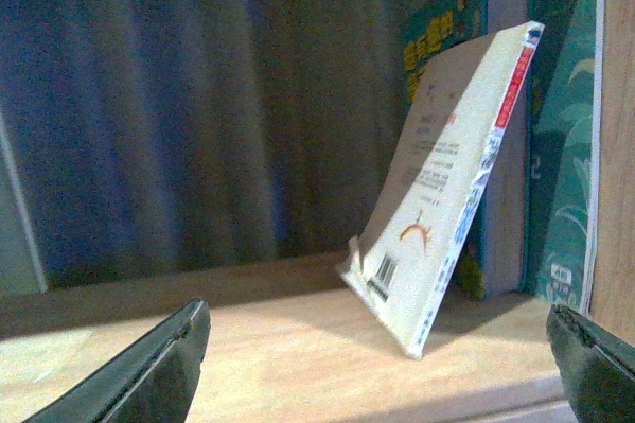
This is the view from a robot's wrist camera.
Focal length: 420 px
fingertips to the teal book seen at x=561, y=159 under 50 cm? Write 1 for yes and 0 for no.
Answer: 1
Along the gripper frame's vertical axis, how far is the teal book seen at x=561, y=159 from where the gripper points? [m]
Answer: down by 0.032 m
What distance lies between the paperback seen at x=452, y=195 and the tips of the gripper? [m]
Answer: approx. 0.175 m
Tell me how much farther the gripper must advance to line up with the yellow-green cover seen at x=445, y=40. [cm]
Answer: approx. 29.7 cm
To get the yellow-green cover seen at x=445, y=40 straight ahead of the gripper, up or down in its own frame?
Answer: up
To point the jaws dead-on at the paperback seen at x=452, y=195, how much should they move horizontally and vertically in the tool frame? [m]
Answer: right by 0.061 m and down by 0.044 m
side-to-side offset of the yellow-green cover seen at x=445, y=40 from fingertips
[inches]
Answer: right by 3.1 in
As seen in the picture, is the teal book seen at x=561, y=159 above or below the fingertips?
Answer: above
